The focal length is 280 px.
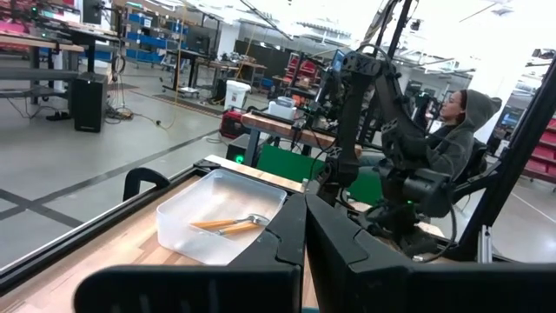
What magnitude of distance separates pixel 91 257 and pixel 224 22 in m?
5.55

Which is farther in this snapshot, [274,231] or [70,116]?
[70,116]

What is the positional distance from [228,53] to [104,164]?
3.54 metres

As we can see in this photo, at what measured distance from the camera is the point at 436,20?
4.50m

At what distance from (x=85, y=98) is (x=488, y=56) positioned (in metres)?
5.68

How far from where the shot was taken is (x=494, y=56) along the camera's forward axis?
437.6 cm

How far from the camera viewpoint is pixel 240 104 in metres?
4.98

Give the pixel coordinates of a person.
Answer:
(447, 130)

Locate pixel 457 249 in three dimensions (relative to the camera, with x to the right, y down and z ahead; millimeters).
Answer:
(437, 222, 685)

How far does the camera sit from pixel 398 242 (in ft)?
1.85

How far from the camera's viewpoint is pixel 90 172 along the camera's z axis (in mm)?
2369

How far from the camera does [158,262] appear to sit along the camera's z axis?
45.3 centimetres

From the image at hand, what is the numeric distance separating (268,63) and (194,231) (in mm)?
5086

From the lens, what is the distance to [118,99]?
170.26 inches

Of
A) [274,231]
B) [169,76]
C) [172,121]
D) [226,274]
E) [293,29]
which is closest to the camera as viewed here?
[226,274]

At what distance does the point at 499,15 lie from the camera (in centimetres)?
425.8

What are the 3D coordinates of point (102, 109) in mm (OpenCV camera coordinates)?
(-2008, -560, 3150)

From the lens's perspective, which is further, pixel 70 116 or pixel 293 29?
pixel 293 29
